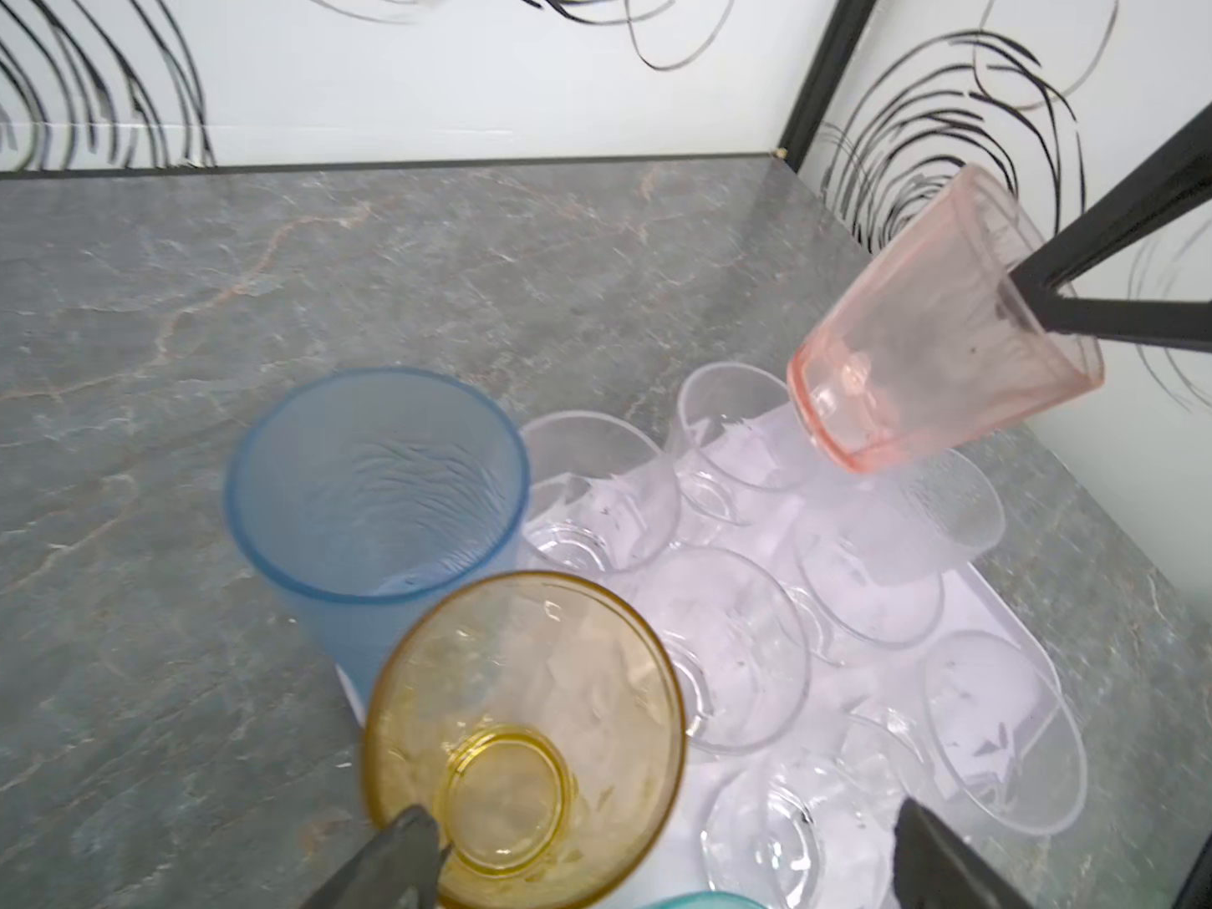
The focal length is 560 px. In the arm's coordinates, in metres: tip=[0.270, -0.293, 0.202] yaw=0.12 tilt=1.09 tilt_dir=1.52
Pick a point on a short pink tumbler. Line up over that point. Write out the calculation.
Short pink tumbler: at (932, 360)
Where the gripper would land: (592, 864)
Error right in the picture ~ 0.089 m
Error up in the picture ~ 0.127 m
Picture right, in the arm's axes = (cos(yaw), sin(yaw)) = (cos(0.12), sin(0.12)) = (0.993, 0.120)
Picture up, in the arm's axes = (-sin(yaw), cos(yaw)) = (-0.120, 0.993)
Move = error right * picture right + error up * picture up = 0.089 * (0.993, 0.120) + 0.127 * (-0.120, 0.993) = (0.073, 0.137) m
New position = tip + move = (0.270, -0.293) + (0.073, 0.137) = (0.343, -0.156) m
Distance to move = sqrt(0.073**2 + 0.137**2) = 0.155 m
Lined up to begin with (within 0.02 m)? 0.155 >= 0.02, so no
